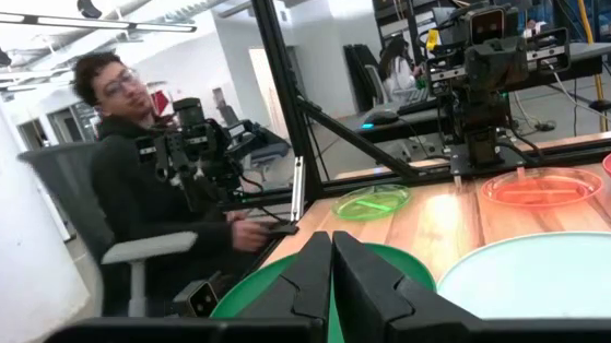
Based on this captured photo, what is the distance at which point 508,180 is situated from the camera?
623 millimetres

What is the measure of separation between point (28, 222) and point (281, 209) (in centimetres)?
145.9

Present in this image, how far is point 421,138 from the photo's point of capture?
1.142 metres

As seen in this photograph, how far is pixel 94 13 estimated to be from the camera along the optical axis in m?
3.792

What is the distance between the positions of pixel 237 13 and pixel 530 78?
4.346 metres

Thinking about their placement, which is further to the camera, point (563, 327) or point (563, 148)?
point (563, 148)

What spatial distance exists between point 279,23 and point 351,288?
77.1 centimetres

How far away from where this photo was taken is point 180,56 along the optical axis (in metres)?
4.162

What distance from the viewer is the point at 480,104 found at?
0.642 m

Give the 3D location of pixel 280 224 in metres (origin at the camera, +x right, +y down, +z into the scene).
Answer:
(-0.051, 0.109, 0.720)

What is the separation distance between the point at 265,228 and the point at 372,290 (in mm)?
657

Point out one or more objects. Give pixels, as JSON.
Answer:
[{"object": "person", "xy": [141, 192]}]

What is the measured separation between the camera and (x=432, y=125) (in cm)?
114.1

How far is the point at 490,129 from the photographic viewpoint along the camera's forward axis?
2.184ft

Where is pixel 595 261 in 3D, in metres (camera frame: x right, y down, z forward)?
(0.298, 0.093, 0.359)

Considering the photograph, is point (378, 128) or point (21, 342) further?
point (21, 342)

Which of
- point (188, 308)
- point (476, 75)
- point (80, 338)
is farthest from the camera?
point (476, 75)

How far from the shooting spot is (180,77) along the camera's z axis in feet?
13.680
